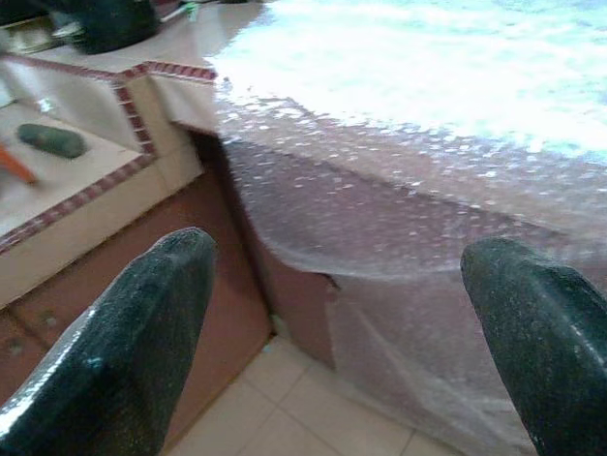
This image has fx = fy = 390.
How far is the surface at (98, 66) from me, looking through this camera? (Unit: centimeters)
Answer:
About 53.5 cm.
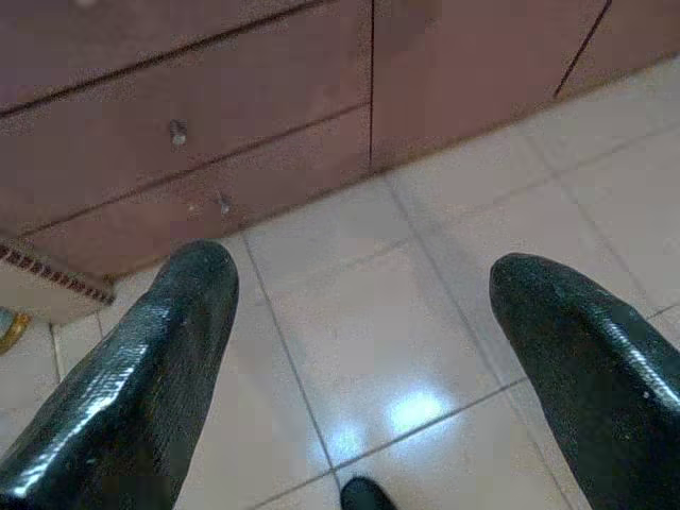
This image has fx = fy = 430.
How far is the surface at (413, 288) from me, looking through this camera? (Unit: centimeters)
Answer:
About 74.4 cm.
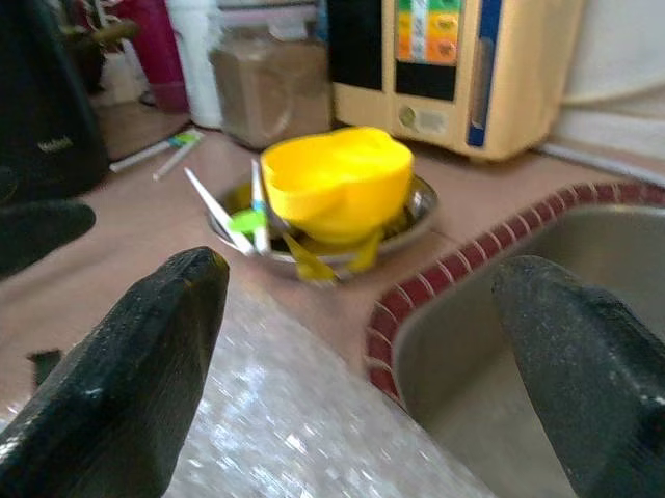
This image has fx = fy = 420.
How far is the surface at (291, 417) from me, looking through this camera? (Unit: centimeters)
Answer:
About 13.9 cm.
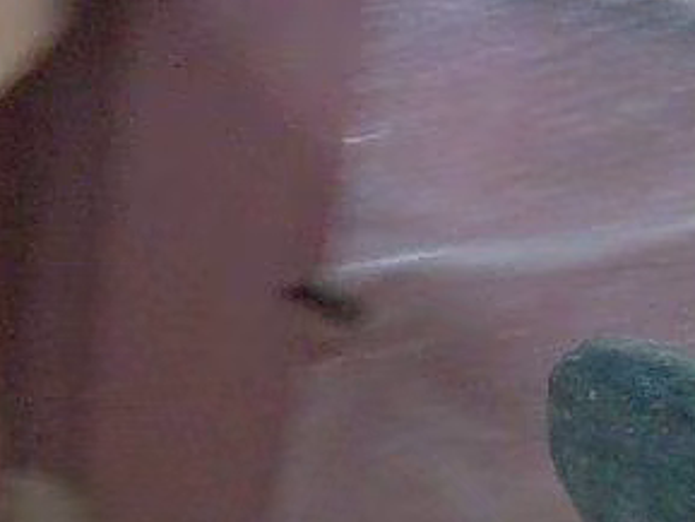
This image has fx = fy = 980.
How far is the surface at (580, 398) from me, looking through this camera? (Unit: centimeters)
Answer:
About 10.4 cm.
